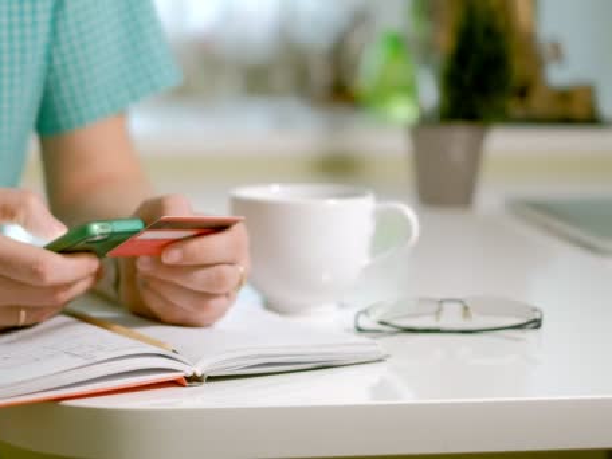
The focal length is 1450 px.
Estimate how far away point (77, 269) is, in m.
0.871
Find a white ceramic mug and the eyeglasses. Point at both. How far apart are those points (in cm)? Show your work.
White ceramic mug: at (313, 240), depth ≈ 98.2 cm
Eyeglasses: at (448, 316), depth ≈ 97.6 cm
Difference in the image plane ≈ 10.4 cm
Depth difference = 98.2 − 97.6 = 0.6 cm
Total distance = √(difference in the image plane² + depth difference²) = √(10.4² + 0.6²) = 10.4 cm
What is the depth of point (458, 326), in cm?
94.7
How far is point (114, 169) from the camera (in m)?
1.250
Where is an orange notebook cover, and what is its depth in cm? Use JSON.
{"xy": [30, 397], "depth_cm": 77.1}
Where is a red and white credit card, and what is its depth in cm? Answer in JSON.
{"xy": [171, 234], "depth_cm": 88.0}
